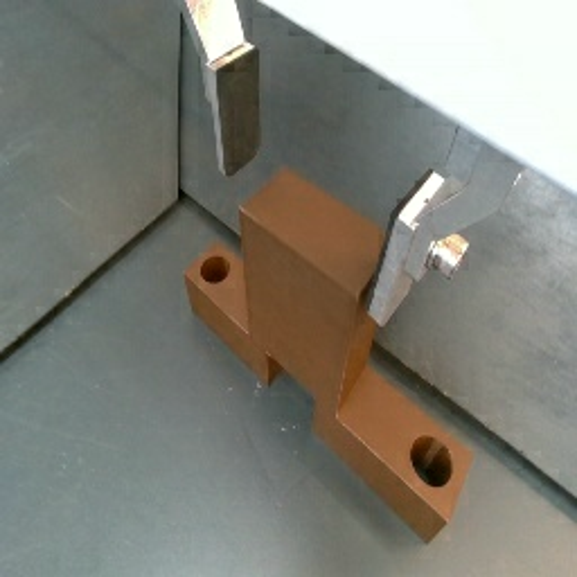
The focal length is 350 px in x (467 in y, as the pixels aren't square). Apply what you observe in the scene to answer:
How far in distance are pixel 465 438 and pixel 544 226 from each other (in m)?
0.098

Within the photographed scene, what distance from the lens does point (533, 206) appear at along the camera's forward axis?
0.190 m

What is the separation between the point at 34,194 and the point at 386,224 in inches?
9.41

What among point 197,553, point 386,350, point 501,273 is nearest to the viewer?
point 197,553

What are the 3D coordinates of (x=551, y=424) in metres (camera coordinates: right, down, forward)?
(0.142, 0.053, 0.184)

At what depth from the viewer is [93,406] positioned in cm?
21.4

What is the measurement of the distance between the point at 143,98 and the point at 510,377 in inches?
11.84

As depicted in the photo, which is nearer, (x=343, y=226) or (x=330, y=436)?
(x=343, y=226)

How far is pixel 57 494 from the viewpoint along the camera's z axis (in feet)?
0.619

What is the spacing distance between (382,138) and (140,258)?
191mm

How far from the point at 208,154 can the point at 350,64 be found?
125 millimetres

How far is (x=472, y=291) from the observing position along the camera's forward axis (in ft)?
0.667

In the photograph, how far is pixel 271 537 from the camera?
0.584 ft

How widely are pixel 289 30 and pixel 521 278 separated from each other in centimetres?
19.5

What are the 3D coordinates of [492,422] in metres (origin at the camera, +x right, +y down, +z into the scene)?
(0.118, 0.055, 0.196)

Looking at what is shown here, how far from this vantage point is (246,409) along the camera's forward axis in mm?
213

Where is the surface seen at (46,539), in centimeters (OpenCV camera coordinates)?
(-12.0, 9.5, 17.8)

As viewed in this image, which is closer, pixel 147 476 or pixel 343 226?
pixel 343 226

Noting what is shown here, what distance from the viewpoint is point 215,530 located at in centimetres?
18.0

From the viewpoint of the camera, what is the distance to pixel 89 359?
0.231 m

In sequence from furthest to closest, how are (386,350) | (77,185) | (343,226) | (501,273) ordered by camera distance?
(77,185), (386,350), (501,273), (343,226)

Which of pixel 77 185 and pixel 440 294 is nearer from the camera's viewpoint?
pixel 440 294

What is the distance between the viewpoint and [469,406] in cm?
20.1
